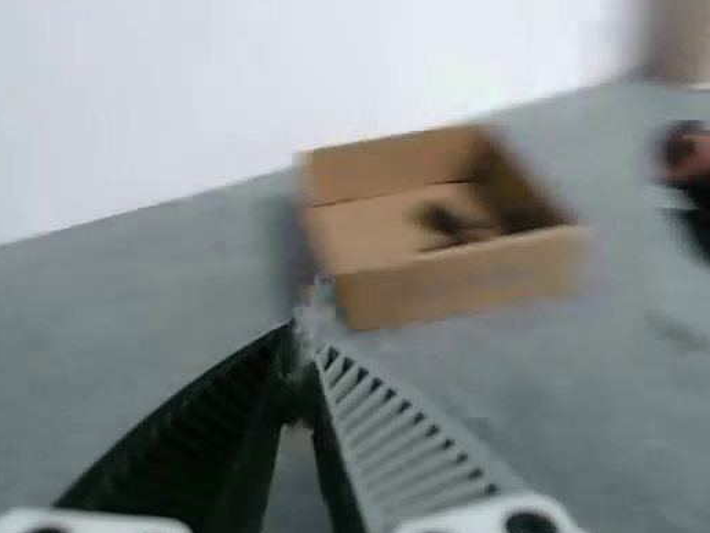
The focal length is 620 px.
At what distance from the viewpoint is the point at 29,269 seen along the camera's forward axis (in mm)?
454

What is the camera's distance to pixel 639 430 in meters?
0.31

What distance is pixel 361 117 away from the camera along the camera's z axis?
1.933 ft

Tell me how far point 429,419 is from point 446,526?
0.083 ft

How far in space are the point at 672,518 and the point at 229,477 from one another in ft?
0.85

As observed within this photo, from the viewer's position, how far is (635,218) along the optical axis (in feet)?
1.45

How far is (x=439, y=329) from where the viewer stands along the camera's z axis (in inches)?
14.78

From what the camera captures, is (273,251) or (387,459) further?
(273,251)

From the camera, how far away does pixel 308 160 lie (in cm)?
48.5

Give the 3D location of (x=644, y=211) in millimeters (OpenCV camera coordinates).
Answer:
(206, -39, 448)

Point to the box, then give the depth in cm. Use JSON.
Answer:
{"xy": [377, 288], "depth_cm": 38.2}

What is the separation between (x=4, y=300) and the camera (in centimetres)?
42.9

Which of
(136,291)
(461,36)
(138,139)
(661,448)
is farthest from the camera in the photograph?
(461,36)

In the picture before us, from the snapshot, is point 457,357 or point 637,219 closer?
point 457,357

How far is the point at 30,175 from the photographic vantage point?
19.32 inches

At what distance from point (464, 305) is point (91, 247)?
284mm

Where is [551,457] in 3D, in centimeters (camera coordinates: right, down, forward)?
(9.4, 9.1, 30.6)

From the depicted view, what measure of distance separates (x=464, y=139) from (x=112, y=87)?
28.1 cm
